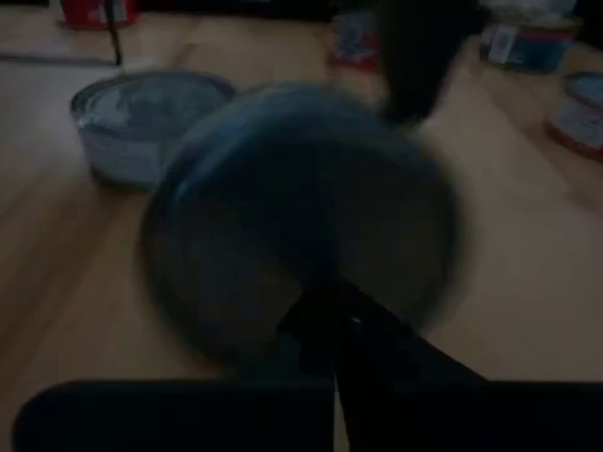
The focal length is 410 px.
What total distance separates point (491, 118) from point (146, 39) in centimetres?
33.1

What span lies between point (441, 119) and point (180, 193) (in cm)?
24.6

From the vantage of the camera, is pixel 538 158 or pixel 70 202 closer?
pixel 70 202

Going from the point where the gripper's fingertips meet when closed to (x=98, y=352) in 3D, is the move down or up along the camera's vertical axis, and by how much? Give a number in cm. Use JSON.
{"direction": "down", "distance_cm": 2.2}

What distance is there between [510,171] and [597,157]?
0.218 ft

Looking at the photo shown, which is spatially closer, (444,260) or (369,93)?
(444,260)

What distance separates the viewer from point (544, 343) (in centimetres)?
14.8

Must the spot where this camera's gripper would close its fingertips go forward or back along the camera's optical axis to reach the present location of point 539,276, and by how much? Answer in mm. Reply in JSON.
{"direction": "forward", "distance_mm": 66}

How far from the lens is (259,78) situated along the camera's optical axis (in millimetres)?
337

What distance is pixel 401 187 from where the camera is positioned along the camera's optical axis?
10.3 centimetres

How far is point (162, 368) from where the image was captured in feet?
0.431

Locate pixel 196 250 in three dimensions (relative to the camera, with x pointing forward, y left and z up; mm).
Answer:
(103, 27, -6)

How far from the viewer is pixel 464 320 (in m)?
0.154

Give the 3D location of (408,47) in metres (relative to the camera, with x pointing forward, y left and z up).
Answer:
(0.085, -0.023, 0.038)

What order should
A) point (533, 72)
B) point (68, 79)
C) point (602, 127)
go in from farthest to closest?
point (533, 72), point (68, 79), point (602, 127)

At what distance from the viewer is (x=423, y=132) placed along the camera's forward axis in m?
0.277

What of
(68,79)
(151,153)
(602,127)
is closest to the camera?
(151,153)

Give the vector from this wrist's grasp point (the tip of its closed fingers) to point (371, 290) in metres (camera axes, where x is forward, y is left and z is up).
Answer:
(-0.002, -0.008, 0.003)

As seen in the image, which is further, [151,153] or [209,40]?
[209,40]

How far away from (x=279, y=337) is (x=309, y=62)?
353 millimetres

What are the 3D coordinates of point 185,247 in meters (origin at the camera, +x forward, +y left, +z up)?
(0.103, 0.029, -0.006)

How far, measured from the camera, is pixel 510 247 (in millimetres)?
189

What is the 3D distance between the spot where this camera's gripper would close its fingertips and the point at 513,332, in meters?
0.083

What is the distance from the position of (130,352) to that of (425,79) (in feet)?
0.398

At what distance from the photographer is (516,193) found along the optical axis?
0.225m

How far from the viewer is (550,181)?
0.782 feet

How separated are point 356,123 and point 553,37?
385mm
